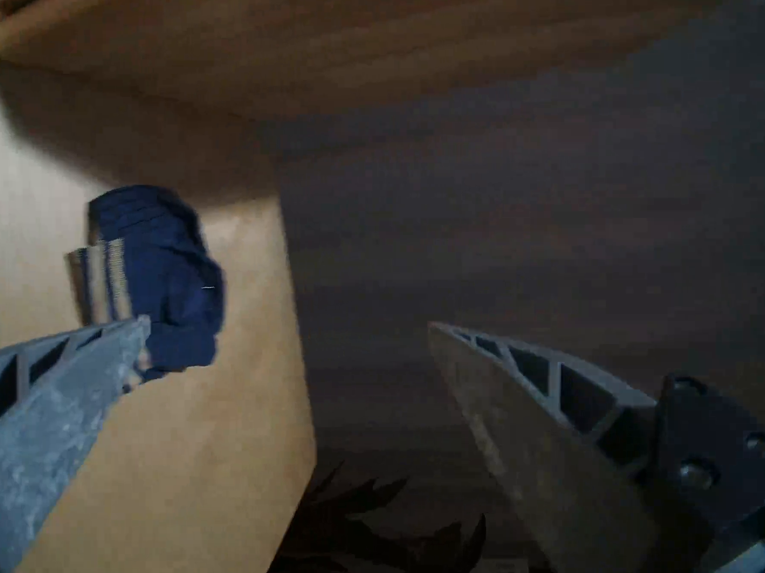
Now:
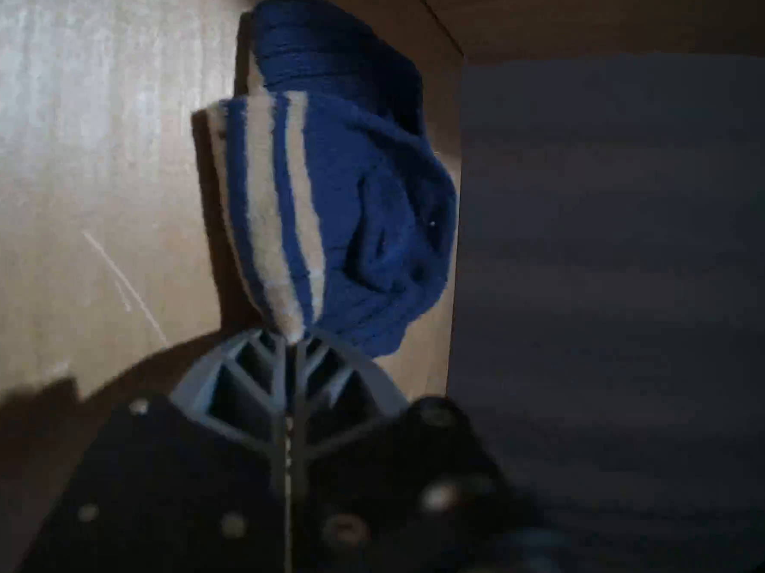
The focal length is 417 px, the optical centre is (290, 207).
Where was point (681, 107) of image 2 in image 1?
[465, 97]
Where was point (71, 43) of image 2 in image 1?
[37, 246]
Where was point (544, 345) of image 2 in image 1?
[399, 303]
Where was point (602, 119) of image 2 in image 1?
[404, 119]
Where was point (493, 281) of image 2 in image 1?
[348, 262]
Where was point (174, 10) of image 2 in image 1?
[69, 212]
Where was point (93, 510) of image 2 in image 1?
on the gripper
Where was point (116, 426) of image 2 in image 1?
on the gripper
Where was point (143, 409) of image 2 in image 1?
on the gripper
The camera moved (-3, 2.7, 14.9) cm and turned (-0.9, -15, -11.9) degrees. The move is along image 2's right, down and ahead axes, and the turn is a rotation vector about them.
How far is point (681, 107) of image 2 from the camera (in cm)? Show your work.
Same point in image 1: (465, 97)
Lens distortion: too large to triangulate
Estimated depth ~ 61.5 cm
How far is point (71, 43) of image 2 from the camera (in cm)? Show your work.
Same point in image 1: (37, 246)
Lens distortion: too large to triangulate
Estimated depth ~ 7.4 cm
